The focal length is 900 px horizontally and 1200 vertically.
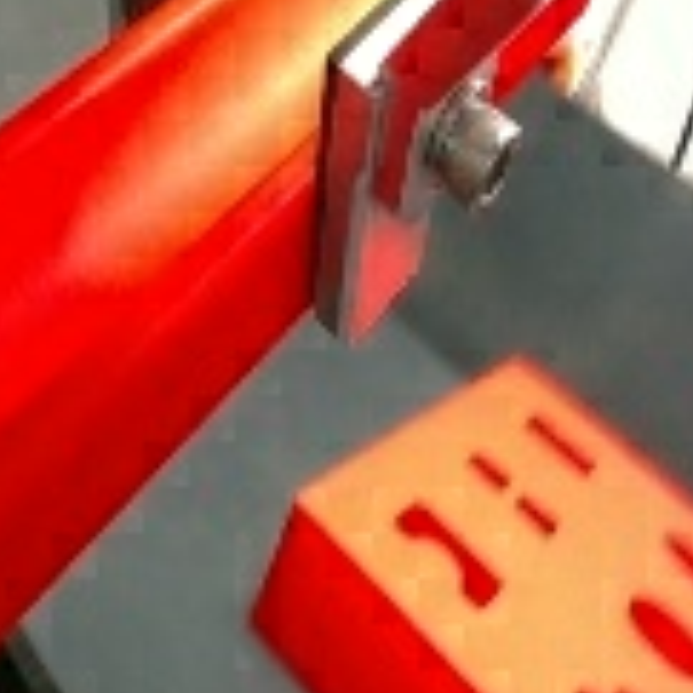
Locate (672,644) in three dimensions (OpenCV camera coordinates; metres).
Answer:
(0.136, 0.095, 0.399)

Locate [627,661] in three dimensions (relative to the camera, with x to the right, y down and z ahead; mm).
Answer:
(105, 90, 357)

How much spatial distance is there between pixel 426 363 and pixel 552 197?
11.0cm

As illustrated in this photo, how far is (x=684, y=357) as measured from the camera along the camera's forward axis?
552 millimetres

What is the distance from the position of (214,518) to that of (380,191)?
28.3 centimetres

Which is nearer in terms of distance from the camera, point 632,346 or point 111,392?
point 111,392

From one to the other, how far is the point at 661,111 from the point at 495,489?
0.324 m

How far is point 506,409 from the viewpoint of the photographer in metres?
0.468

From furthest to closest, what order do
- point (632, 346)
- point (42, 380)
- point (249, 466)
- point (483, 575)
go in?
point (632, 346) > point (249, 466) > point (483, 575) > point (42, 380)

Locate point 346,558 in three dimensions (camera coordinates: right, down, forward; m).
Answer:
(-0.001, 0.057, 0.323)

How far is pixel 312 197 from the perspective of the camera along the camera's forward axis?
121mm

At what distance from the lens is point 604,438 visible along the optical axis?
49.9cm

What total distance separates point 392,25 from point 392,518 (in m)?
0.252

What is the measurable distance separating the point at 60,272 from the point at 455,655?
0.235m

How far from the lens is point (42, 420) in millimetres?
96

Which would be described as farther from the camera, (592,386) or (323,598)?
(592,386)

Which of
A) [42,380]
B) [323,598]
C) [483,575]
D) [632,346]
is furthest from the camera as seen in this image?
[632,346]

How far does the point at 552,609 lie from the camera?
358mm

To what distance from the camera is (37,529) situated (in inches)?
3.90

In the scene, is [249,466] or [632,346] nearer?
[249,466]

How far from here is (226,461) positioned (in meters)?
0.417

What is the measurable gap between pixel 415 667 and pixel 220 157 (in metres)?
0.227

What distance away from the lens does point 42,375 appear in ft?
0.317
